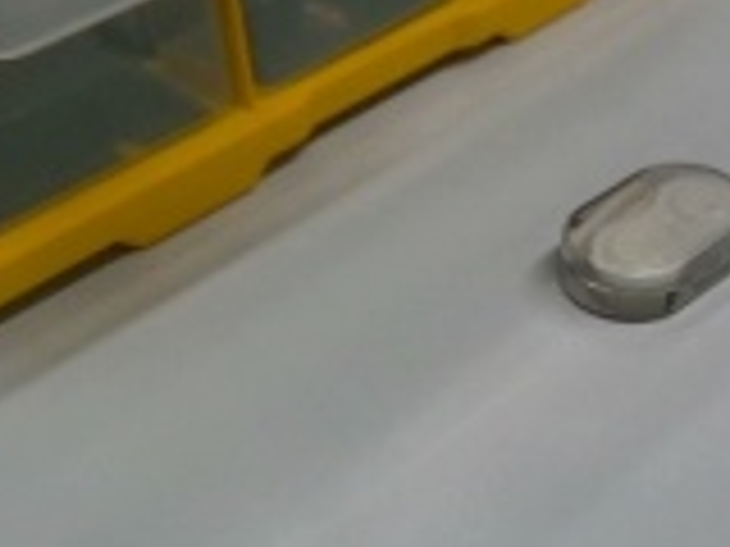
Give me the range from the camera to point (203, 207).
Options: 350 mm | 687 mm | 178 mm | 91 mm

350 mm

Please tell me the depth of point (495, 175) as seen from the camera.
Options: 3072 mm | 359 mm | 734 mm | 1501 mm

359 mm

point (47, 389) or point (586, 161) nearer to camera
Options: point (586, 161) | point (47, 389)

point (47, 389)

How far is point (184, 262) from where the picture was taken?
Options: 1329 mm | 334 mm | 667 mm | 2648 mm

334 mm

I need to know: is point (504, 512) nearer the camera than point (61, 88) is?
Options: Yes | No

Yes

